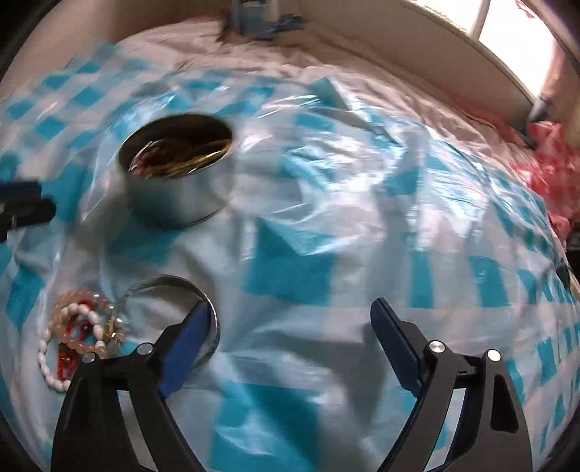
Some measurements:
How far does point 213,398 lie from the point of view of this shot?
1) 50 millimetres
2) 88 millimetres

2

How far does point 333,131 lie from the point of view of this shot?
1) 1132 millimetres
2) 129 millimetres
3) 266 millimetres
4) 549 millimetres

3

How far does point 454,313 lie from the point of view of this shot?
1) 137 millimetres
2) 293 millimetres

1

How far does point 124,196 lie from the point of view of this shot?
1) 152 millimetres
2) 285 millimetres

1

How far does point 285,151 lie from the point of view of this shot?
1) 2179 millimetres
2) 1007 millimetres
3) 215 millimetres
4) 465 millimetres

3

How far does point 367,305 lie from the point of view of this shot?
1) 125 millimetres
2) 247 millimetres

1

